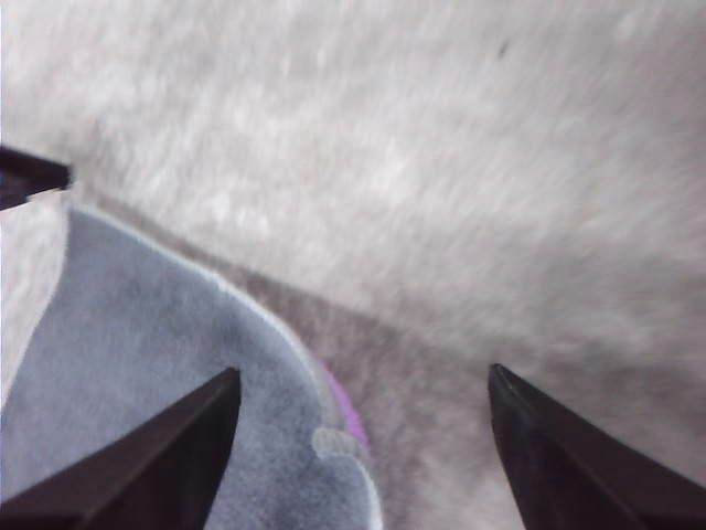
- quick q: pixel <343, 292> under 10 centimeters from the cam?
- No
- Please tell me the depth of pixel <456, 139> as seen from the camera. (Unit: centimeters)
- 17.1 centimeters
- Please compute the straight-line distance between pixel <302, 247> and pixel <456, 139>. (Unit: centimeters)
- 7.1 centimeters
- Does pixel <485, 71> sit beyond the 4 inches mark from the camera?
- Yes
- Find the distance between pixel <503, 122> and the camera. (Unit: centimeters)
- 16.3 centimeters
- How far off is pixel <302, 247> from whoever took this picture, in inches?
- 7.7 inches
